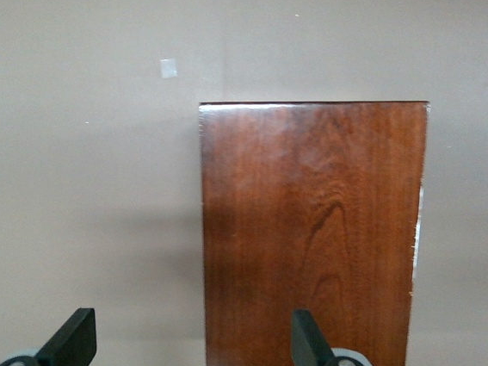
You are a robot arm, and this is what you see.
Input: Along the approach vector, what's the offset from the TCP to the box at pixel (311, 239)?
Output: Counting only the direction the gripper points, the box at pixel (311, 239) is ahead of the jaw tips by 9.0 in.
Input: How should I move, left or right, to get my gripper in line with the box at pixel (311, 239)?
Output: With the gripper as reference, the box at pixel (311, 239) sits to the right.
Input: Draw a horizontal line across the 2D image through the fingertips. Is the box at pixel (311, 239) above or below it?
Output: The box at pixel (311, 239) appears above the fingertips in the 2D image.
